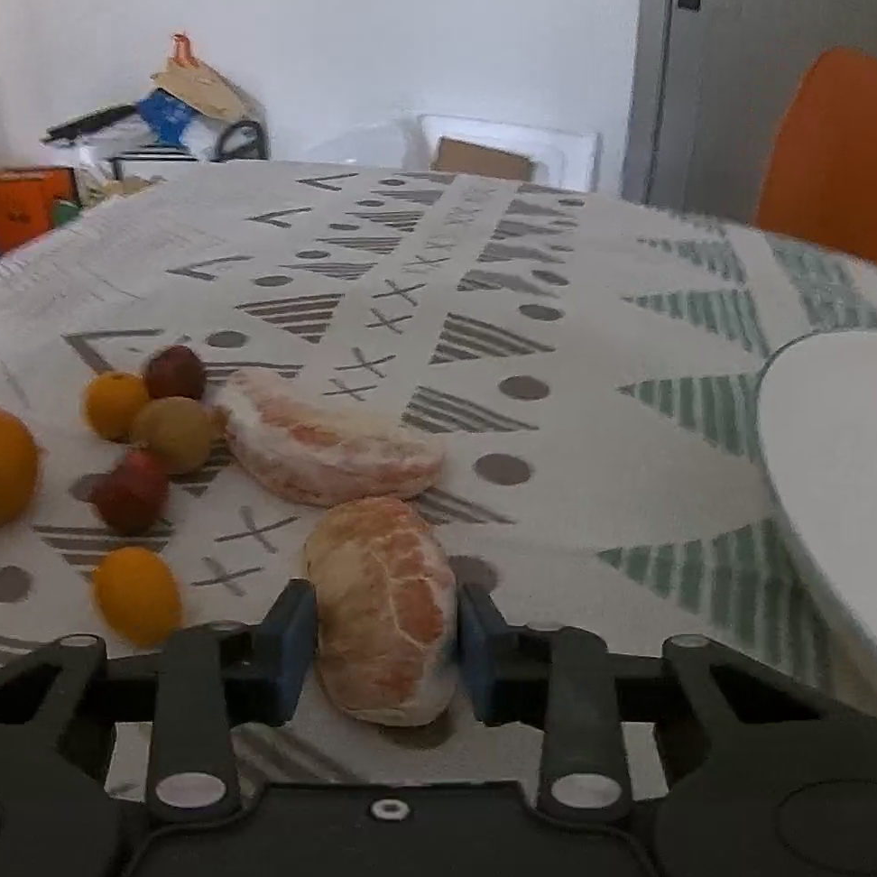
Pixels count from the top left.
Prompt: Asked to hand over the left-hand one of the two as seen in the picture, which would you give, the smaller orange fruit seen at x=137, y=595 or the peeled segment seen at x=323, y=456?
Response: The smaller orange fruit.

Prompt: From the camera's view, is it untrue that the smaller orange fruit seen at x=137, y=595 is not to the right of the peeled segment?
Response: No.

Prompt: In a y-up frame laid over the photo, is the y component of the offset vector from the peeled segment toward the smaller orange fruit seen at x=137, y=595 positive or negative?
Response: Negative.

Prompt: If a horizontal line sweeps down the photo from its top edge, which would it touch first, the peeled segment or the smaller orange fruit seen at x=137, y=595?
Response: The peeled segment.

